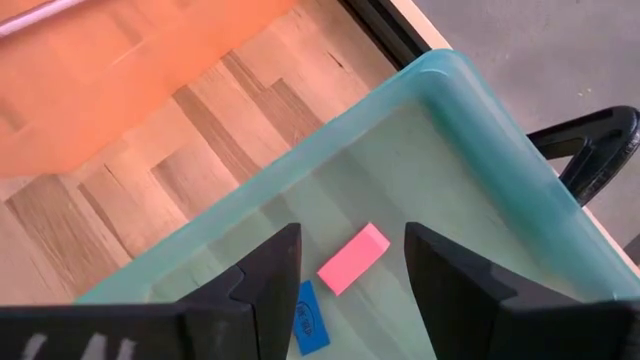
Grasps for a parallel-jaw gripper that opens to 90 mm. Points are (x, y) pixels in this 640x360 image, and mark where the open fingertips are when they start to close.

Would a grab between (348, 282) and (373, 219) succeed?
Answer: No

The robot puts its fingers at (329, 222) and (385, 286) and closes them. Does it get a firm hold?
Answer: Yes

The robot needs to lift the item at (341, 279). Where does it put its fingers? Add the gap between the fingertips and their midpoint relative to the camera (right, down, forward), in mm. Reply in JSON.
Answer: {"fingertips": [[332, 234], [375, 280]], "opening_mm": 43, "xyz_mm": [19, 53, 225]}

